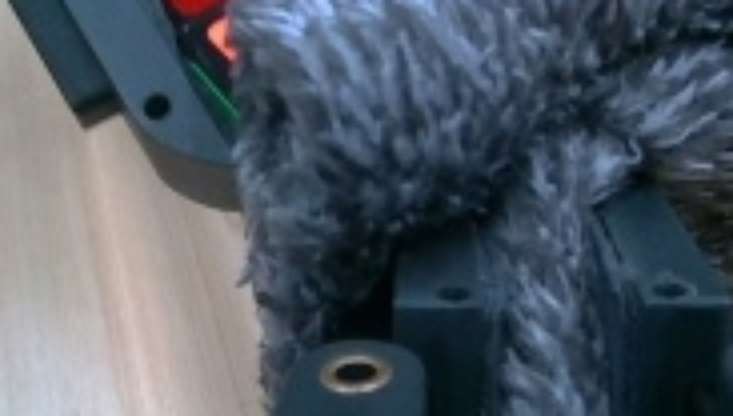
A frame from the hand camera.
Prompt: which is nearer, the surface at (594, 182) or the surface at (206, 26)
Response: The surface at (594, 182) is nearer the lens.

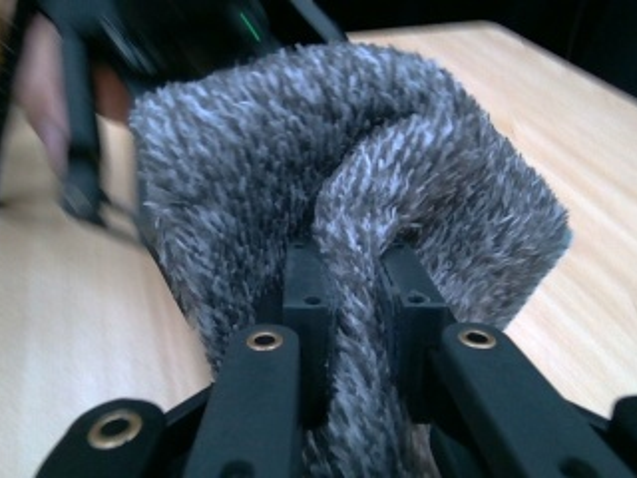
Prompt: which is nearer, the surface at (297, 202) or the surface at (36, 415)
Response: The surface at (297, 202) is nearer the lens.

